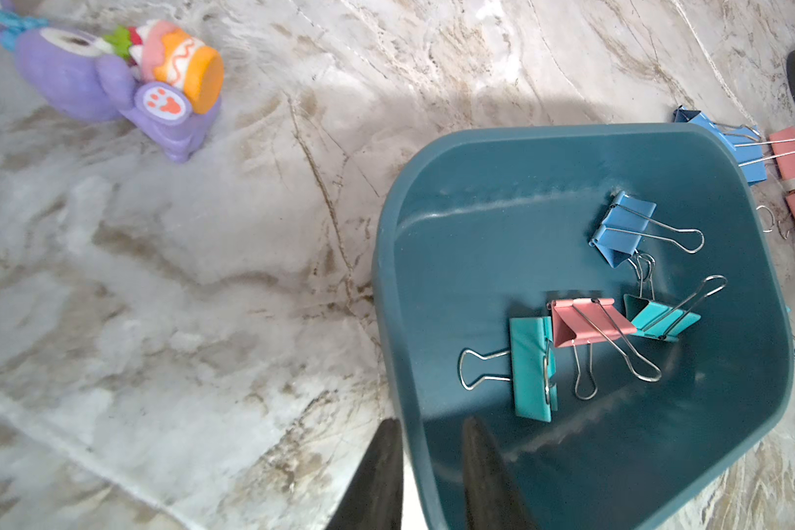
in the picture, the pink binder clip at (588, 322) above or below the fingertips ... above
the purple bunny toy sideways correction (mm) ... left by 118
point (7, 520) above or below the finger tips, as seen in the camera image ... below
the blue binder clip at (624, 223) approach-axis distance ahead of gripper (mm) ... 152
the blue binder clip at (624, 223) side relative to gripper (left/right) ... right
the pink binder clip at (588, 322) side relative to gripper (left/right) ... right
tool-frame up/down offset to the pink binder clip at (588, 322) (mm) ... down by 42
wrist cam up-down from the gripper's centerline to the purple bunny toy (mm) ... up by 83
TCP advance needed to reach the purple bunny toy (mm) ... 62
